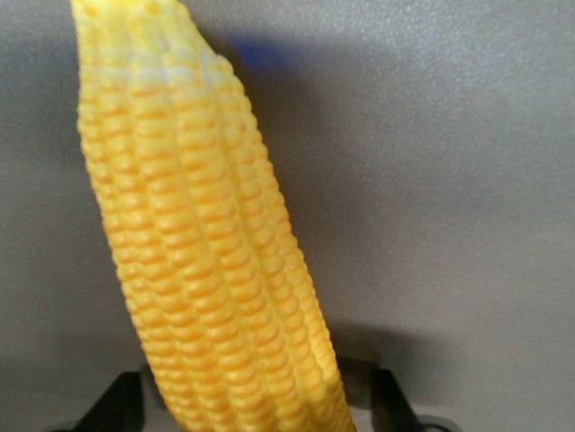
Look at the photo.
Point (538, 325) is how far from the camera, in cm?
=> Approximately 13.1 centimeters.
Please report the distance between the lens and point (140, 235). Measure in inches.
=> 3.6 inches from the camera.
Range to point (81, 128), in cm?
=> It's 9.1 centimeters away.
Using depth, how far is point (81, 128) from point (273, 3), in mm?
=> Roughly 55 millimeters in a straight line.
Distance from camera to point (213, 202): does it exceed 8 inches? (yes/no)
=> no
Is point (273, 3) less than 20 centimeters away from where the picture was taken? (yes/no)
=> yes
